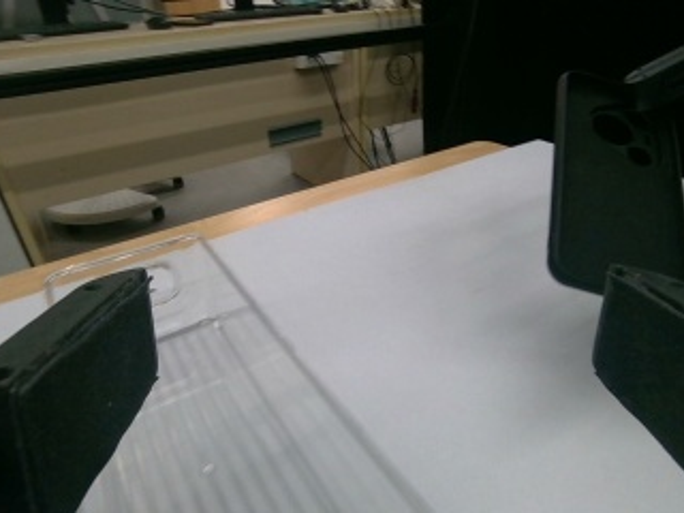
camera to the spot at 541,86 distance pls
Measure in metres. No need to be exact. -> 1.5
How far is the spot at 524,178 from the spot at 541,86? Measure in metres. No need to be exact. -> 1.1
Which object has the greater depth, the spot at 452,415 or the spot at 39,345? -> spot at 452,415
